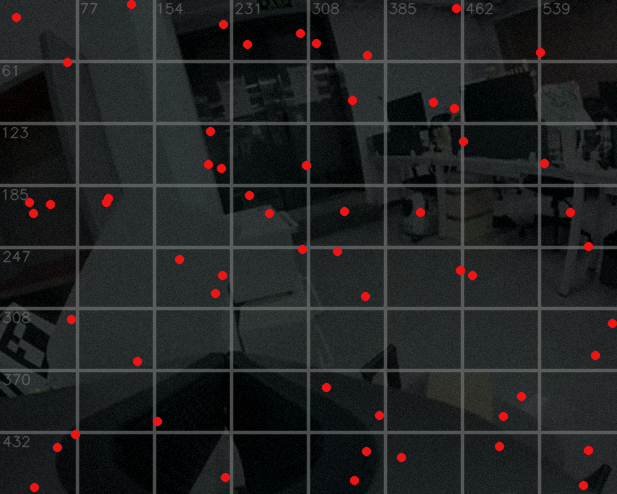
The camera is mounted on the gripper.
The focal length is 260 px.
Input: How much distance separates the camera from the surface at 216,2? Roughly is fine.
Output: ~1.9 meters.
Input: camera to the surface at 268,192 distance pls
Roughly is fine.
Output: ~3.1 meters.
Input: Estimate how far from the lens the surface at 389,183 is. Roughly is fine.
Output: ~3.5 meters.
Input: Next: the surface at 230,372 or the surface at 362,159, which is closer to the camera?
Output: The surface at 230,372.
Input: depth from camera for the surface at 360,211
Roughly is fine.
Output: ~3.3 meters.
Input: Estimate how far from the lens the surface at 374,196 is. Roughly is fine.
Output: ~3.5 meters.
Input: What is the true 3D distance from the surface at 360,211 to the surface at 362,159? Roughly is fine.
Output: ~0.7 meters.
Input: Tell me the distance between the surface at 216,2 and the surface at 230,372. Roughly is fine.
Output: ~3.2 meters.
